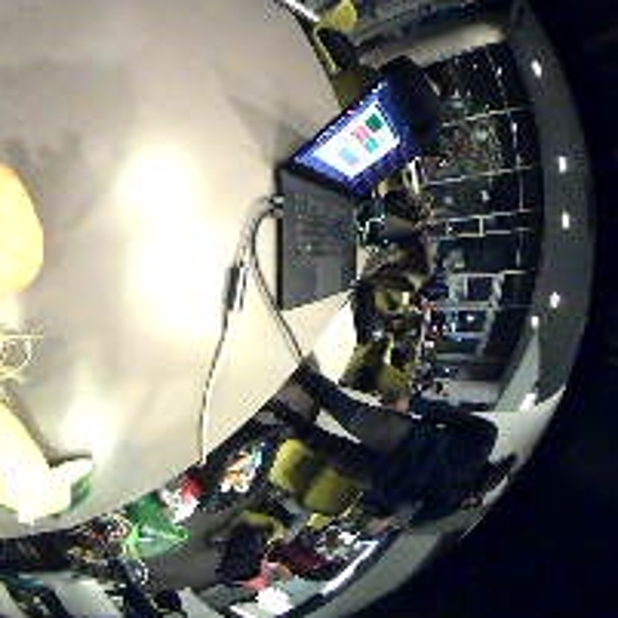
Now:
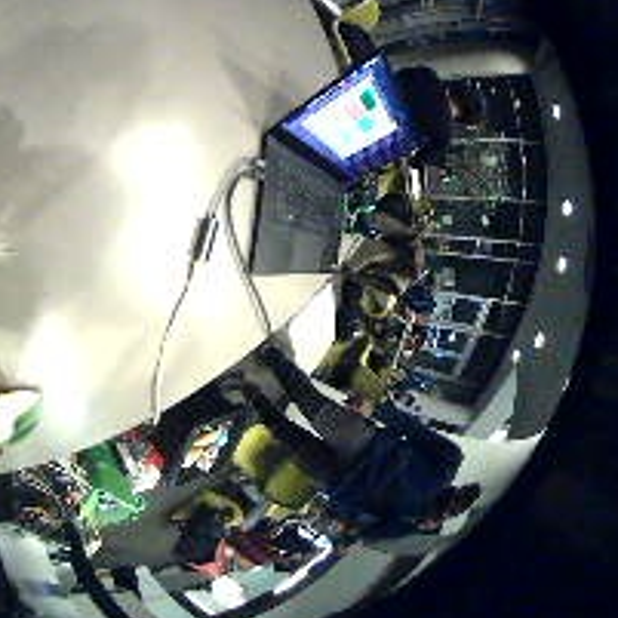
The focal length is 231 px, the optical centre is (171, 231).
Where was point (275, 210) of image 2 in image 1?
[295, 242]
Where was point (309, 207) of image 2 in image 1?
[325, 232]
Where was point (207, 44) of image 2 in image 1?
[211, 84]
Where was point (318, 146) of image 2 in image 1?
[329, 171]
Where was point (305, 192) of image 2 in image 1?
[321, 218]
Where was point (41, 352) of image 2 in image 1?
[85, 419]
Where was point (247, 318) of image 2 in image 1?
[280, 350]
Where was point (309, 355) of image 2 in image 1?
[334, 365]
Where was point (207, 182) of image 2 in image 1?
[230, 231]
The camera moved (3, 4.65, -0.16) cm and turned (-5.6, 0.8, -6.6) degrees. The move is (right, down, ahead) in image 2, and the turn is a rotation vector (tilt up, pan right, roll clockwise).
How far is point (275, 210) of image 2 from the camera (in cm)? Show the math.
Same point in image 1: (295, 242)
Lens distortion: too large to triangulate
Depth ~ 38.1 cm
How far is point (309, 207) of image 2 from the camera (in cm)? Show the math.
Same point in image 1: (325, 232)
Lens distortion: too large to triangulate
Depth ~ 44.0 cm
